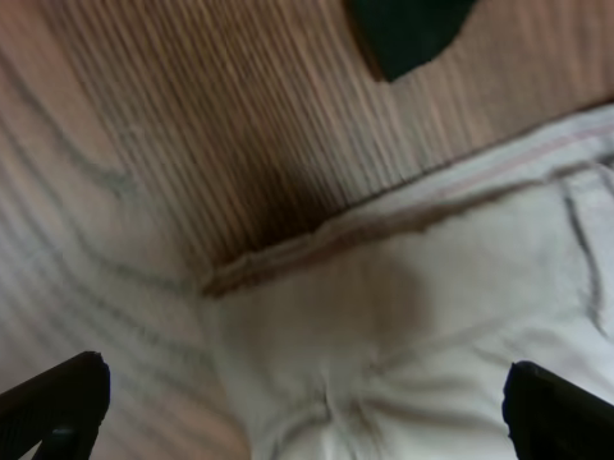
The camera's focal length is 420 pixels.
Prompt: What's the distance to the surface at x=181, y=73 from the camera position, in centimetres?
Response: 12.1 cm

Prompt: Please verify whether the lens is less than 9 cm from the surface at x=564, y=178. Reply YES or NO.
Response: NO

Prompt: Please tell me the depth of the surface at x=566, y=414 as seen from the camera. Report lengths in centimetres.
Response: 7.4 cm

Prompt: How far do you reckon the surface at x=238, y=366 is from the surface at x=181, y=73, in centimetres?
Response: 9.5 cm

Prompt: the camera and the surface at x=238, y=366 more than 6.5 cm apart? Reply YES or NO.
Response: YES

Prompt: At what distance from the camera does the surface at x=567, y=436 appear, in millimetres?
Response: 73 mm

